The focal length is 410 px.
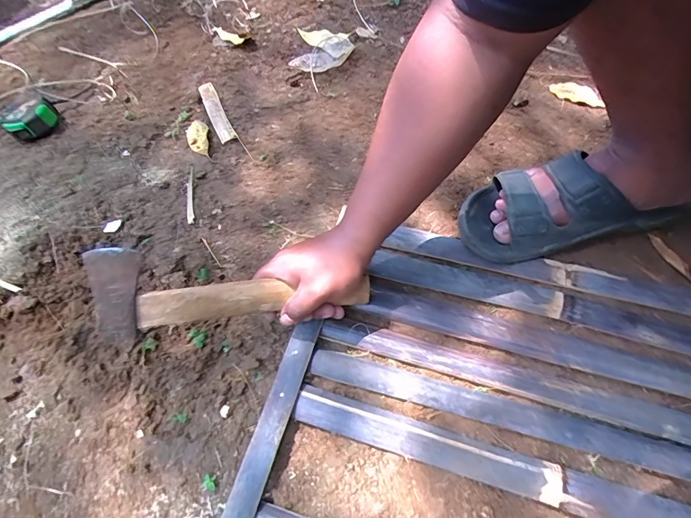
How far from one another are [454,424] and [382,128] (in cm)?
30.0

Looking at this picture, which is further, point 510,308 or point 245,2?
point 245,2

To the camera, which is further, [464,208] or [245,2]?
[245,2]

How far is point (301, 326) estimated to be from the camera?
1.487 ft

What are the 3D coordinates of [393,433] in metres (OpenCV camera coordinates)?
(0.048, 0.175, 0.406)

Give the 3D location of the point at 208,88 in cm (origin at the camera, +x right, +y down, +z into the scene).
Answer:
(-23.0, -28.5, 68.1)

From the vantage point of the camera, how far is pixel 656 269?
491 mm

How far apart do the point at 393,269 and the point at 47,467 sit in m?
0.431

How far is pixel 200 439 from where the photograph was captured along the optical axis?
0.424 meters

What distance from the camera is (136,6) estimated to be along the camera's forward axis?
81.5 centimetres

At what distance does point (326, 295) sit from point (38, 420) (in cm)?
35.0

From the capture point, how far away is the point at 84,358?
0.476 metres

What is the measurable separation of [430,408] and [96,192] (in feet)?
1.805

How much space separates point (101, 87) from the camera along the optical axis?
0.706 m

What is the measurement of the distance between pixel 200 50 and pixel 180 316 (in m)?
0.557

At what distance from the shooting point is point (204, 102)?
2.177 ft

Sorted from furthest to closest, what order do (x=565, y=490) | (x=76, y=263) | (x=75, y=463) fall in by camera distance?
(x=76, y=263), (x=75, y=463), (x=565, y=490)

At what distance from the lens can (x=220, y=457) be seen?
1.367 ft

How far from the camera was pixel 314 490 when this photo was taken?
1.312 feet

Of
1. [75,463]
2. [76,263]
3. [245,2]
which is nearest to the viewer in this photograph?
[75,463]

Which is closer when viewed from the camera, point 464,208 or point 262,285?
point 262,285

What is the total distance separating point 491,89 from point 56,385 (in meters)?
0.539

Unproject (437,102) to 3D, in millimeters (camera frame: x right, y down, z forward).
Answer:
(74, -125, 326)
